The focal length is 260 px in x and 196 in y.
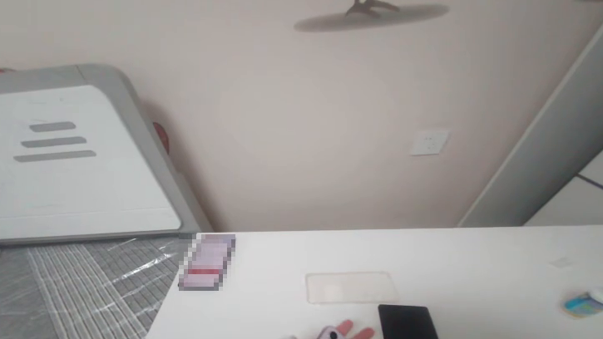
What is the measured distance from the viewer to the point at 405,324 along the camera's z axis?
1.095 ft

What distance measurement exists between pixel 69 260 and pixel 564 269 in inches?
47.43

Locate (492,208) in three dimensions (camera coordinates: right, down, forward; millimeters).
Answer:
(634, 183, 928)

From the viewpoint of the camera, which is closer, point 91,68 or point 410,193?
point 91,68

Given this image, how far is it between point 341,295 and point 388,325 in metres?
0.09

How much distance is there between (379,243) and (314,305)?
0.22 m

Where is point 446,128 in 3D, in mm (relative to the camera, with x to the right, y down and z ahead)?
(411, -141, 870)

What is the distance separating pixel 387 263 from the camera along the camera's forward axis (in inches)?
18.08

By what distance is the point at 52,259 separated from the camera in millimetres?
709

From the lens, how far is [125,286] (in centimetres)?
59.7

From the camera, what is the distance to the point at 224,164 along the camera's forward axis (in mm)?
785

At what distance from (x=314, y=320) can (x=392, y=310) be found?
4.70 inches

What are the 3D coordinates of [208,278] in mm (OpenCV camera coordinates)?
(-173, 265, 428)

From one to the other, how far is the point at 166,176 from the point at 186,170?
0.10m

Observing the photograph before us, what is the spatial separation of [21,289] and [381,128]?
120.2cm

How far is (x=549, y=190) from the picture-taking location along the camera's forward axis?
2.618 ft

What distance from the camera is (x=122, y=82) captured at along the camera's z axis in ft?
1.89

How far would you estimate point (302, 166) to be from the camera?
2.649 ft

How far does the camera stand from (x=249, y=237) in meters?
0.54
